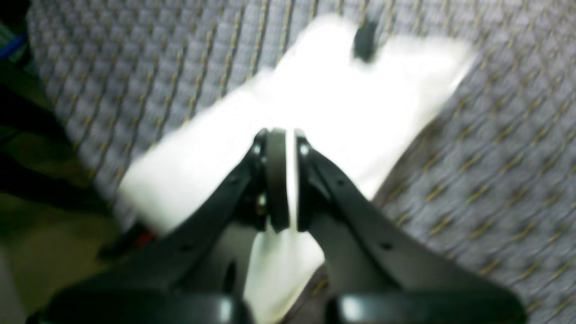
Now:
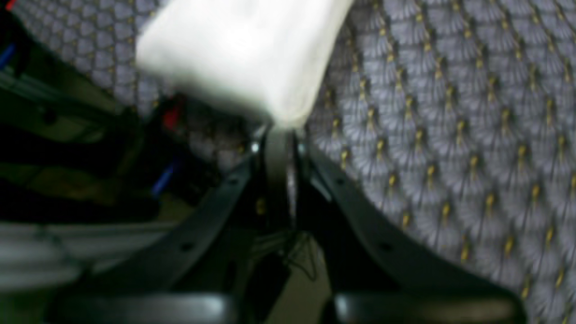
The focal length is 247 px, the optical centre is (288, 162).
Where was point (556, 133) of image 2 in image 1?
out of view
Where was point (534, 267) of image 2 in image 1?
out of view
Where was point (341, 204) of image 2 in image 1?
on the gripper
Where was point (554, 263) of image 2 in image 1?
out of view
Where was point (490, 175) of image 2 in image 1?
out of view
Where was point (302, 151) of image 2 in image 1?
on the gripper
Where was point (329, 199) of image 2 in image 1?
on the gripper
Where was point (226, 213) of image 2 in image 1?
on the gripper
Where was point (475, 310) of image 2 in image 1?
on the gripper
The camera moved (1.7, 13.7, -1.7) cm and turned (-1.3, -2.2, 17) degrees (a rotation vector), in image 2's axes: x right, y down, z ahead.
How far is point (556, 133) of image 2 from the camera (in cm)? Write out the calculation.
Same point in image 1: out of view, so can't triangulate
Estimated depth ≈ 16.1 cm
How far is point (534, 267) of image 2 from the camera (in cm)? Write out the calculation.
Same point in image 1: out of view, so can't triangulate
Estimated depth ≈ 14.8 cm
